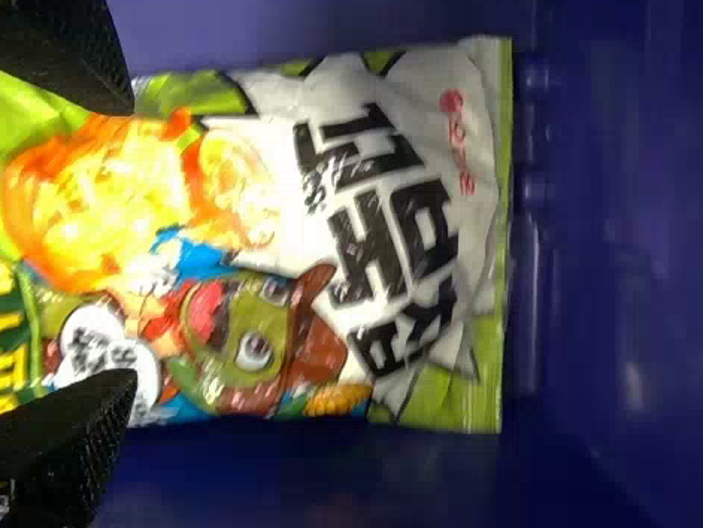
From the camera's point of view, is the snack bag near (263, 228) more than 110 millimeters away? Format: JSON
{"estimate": true}

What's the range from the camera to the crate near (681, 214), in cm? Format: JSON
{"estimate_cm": 18.4}

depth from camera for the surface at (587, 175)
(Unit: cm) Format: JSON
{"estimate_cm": 23.3}

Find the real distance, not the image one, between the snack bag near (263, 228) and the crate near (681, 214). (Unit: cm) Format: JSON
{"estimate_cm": 14.0}

